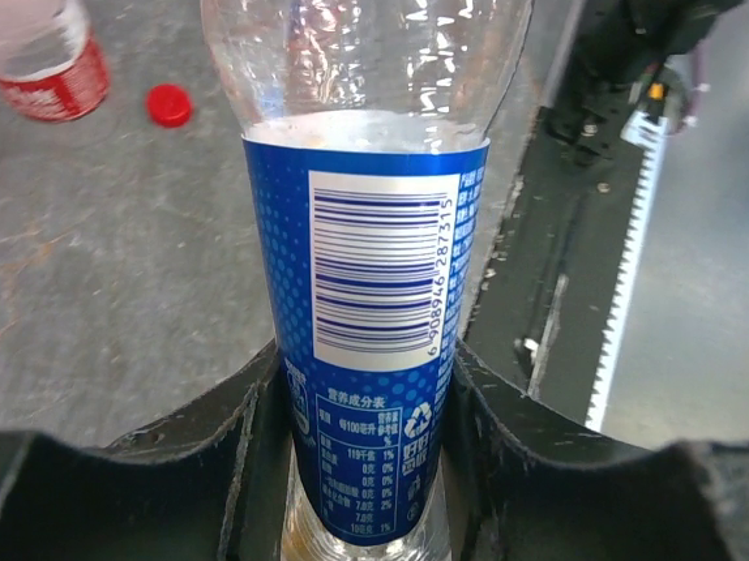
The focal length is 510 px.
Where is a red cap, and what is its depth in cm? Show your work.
Position in the image: (167, 101)
Edge pixels: (146, 105), (192, 105)
Apparent span = 192 − 146 = 46 px
Actual span ≈ 3.2 cm
Distance from the camera = focal length × actual span ÷ apparent span = 510 × 3.2 ÷ 46 = 35.5 cm
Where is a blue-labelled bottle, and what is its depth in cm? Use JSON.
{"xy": [364, 71], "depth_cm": 8.3}
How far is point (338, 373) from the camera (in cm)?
9.5
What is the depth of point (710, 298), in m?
0.455
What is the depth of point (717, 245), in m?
0.471
